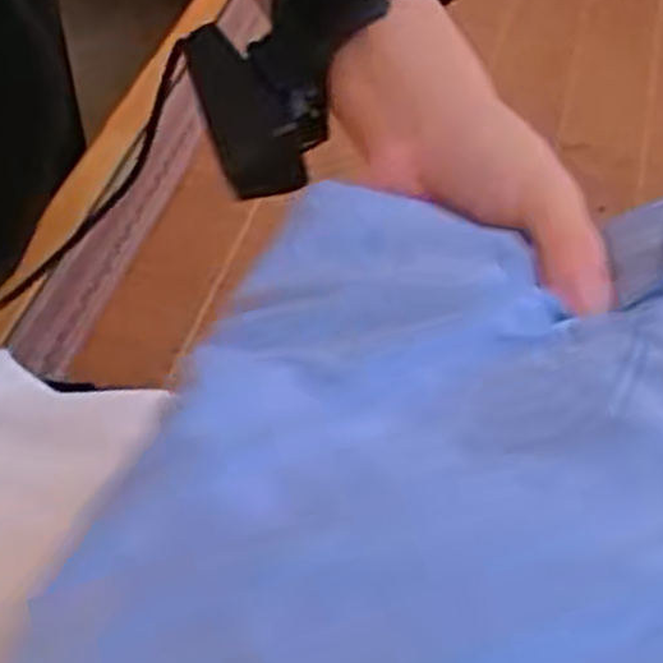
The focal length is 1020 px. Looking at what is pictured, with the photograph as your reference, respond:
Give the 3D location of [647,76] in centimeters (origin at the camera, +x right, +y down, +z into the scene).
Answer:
(29.9, -24.4, 97.0)

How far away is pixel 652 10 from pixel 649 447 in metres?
0.888

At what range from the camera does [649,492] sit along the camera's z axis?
0.681 feet

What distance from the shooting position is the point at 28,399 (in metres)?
0.511

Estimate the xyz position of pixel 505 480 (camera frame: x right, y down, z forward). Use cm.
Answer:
(3.6, 3.1, 21.4)

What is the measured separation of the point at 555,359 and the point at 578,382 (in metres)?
0.011

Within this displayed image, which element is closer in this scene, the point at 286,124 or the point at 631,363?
the point at 631,363

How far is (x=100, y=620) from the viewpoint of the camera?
20.1 centimetres

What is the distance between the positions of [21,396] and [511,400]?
1.118ft

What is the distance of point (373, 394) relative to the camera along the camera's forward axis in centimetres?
24.2

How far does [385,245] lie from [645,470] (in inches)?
4.28

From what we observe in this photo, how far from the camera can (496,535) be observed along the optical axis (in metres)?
0.204

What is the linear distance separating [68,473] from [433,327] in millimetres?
272

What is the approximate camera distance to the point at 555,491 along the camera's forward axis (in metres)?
0.209

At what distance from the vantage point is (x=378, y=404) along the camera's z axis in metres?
0.238

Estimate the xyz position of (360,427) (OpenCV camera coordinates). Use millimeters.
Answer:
(6, 21, 231)

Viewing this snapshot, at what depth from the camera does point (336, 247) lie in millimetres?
295

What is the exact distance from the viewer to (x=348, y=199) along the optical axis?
0.308 meters

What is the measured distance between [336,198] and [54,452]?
246 millimetres
